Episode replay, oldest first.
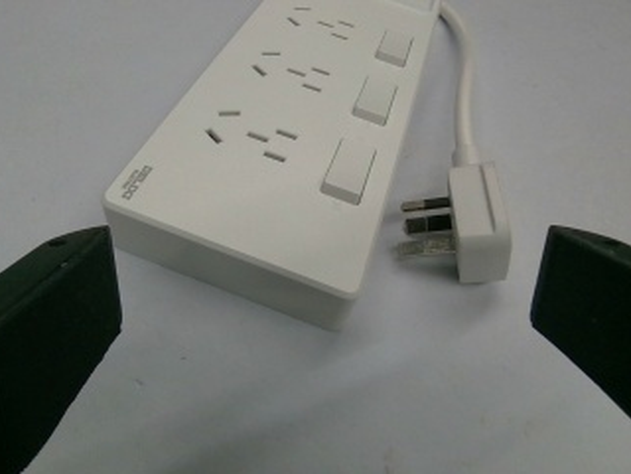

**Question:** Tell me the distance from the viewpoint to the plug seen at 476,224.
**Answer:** 14.1 centimetres.

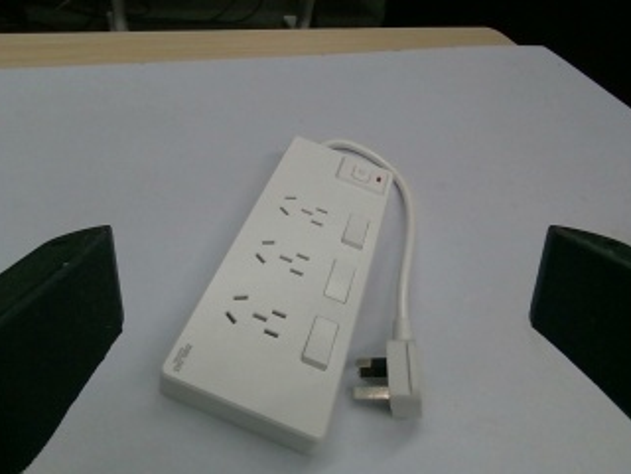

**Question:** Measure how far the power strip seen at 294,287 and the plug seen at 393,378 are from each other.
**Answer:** 7.3 centimetres.

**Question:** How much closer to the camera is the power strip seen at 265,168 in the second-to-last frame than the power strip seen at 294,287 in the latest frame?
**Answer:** 10.2 centimetres.

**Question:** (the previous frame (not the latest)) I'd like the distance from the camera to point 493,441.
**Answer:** 13.5 centimetres.

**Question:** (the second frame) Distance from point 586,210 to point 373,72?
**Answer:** 25.8 centimetres.

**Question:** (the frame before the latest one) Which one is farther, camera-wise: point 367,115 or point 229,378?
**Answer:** Point 367,115.

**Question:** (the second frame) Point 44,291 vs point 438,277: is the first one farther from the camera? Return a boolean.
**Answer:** False

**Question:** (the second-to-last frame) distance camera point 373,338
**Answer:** 14.7 centimetres.

